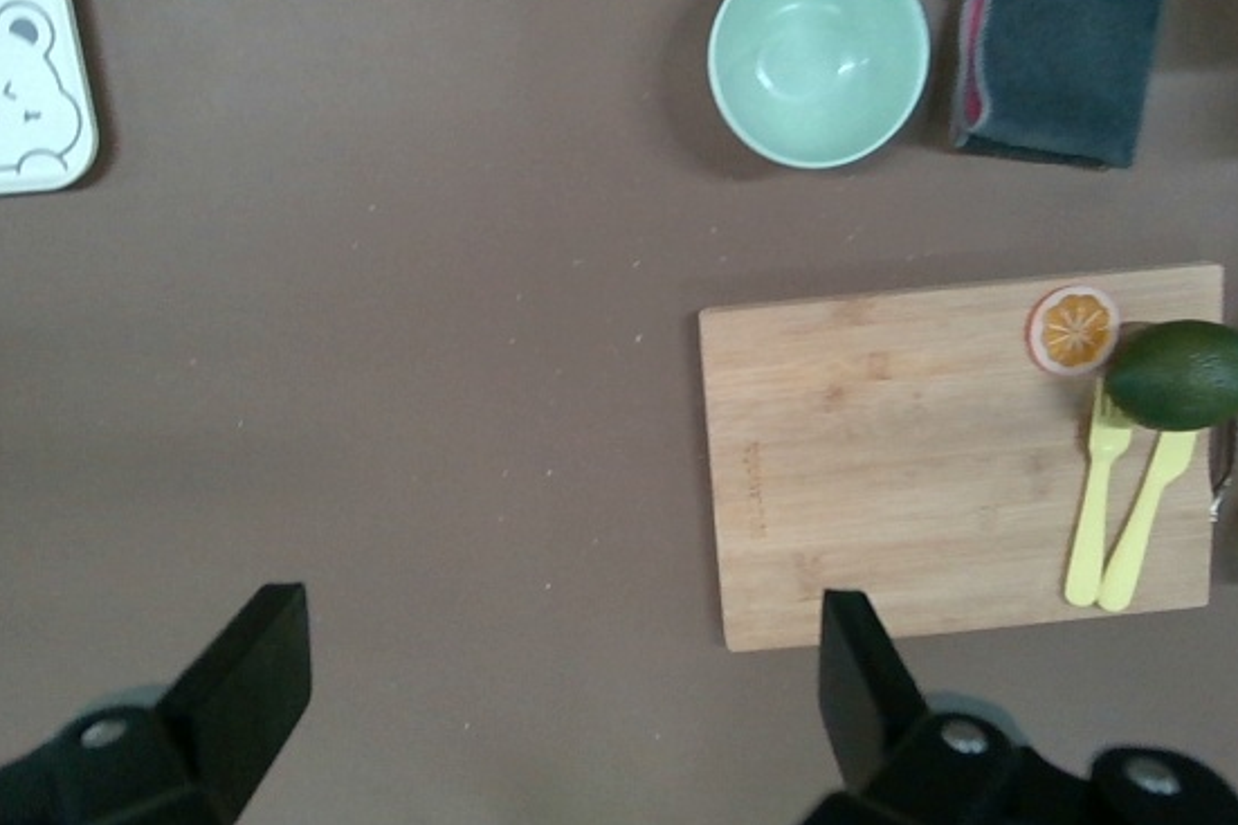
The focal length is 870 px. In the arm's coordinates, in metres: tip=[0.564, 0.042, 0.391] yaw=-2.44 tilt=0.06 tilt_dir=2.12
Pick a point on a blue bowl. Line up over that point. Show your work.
Blue bowl: pixel (821, 32)
Spot straight below the gripper: (612, 281)
Offset right in the picture ≈ 0.124 m
Offset up in the picture ≈ 0.149 m
Picture right, in the arm's axes = (cos(yaw), sin(yaw)) = (cos(-2.44), sin(-2.44)) = (-0.764, -0.645)
Picture up, in the arm's axes = (-sin(yaw), cos(yaw)) = (0.645, -0.764)
Move = offset right × picture right + offset up × picture up = 0.124 × (-0.764, -0.645) + 0.149 × (0.645, -0.764) = (0.001, -0.194) m
Target = tip + move = (0.564, 0.042) + (0.001, -0.194) = (0.565, -0.152) m
Distance to move = √(0.001² + (-0.194)²) = 0.194 m
Lined up before moving (within 0.02 m)? 0.194 ≥ 0.02, so no
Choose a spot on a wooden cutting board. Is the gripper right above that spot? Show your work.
Wooden cutting board: pixel (897, 457)
Spot straight below the gripper: (612, 281)
Offset right in the picture ≈ 0.182 m
Offset up in the picture ≈ -0.115 m
Picture right, in the arm's axes = (cos(yaw), sin(yaw)) = (cos(-2.44), sin(-2.44)) = (-0.764, -0.645)
Picture up, in the arm's axes = (-sin(yaw), cos(yaw)) = (0.645, -0.764)
Move = offset right × picture right + offset up × picture up = 0.182 × (-0.764, -0.645) + (-0.115) × (0.645, -0.764) = (-0.213, -0.030) m
Target = tip + move = (0.564, 0.042) + (-0.213, -0.030) = (0.351, 0.012) m
Distance to move = √((-0.213)² + (-0.030)²) = 0.215 m
Lined up (within 0.02 m)? 0.215 ≥ 0.02, so no
